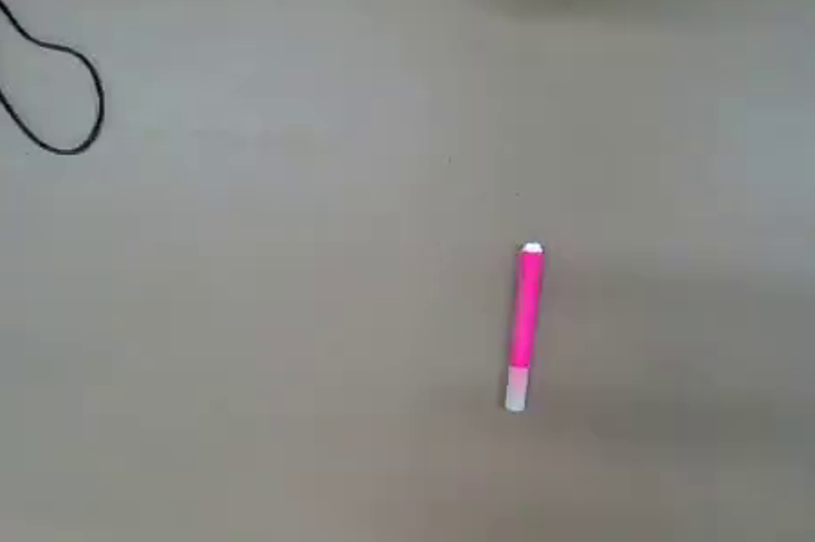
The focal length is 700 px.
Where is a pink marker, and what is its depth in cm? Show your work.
Location: (531, 258)
Edges: (517, 412), (532, 243)
Span in the image = √((532 - 517)² + (412 - 243)²) = 170 px
Physical span ≈ 13.3 cm
Distance = focal length · physical span / span in the image = 700 · 13.3 / 170 = 54.8 cm
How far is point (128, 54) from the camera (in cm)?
51.1
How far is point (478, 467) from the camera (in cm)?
58.4
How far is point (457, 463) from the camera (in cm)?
58.4
